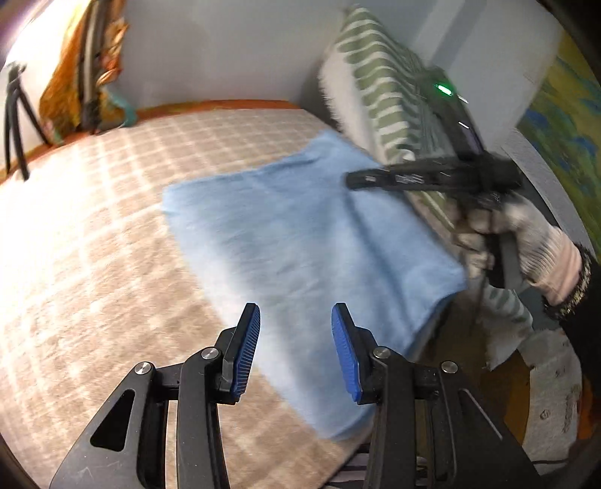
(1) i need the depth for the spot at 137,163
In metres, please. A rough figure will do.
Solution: 0.26 m
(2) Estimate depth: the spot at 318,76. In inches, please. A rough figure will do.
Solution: 21 in
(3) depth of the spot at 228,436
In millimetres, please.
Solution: 131 mm
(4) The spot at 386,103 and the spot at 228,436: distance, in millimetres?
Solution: 691 mm
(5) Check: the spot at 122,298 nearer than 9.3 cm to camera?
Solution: no
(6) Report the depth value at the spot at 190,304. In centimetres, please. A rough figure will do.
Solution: 19 cm
